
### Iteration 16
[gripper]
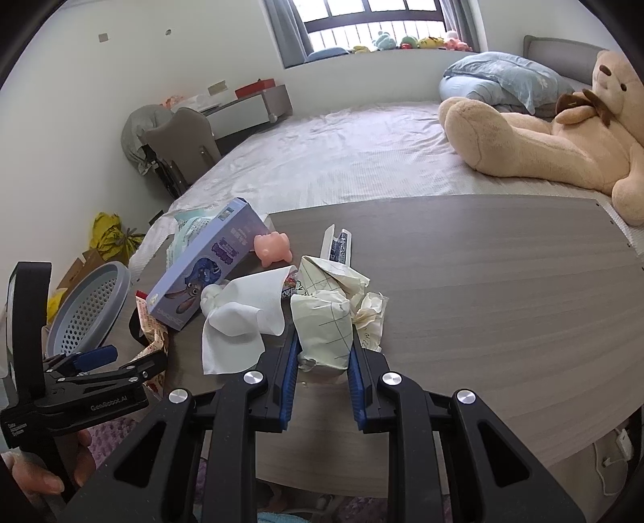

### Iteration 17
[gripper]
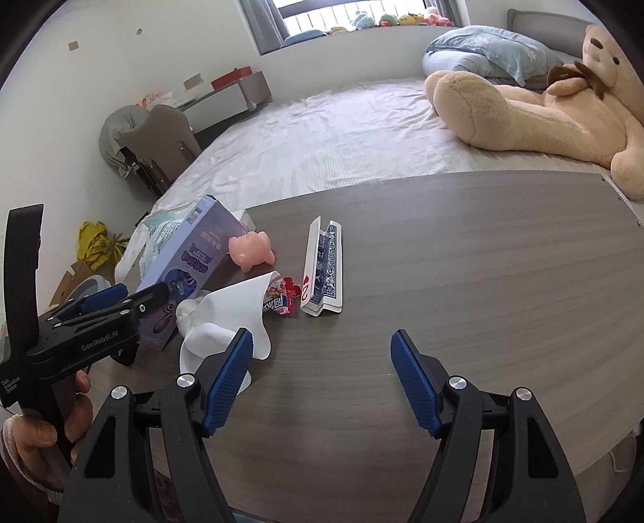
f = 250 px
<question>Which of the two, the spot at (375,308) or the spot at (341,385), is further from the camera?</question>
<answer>spot at (375,308)</answer>
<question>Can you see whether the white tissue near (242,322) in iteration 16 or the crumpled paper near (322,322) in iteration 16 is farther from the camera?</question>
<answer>white tissue</answer>
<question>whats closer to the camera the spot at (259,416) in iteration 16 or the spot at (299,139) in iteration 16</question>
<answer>spot at (259,416) in iteration 16</answer>
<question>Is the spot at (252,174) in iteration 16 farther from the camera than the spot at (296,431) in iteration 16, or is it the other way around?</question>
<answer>spot at (252,174) in iteration 16</answer>
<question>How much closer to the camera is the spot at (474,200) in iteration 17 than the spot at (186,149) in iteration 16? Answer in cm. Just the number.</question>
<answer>93.7</answer>
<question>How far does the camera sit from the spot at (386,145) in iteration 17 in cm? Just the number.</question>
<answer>53.0</answer>
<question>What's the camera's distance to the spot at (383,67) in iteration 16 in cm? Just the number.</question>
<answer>118.7</answer>
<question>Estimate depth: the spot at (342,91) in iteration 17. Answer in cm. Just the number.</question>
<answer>111.9</answer>
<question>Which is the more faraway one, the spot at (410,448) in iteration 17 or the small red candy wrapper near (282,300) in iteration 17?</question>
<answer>small red candy wrapper near (282,300) in iteration 17</answer>
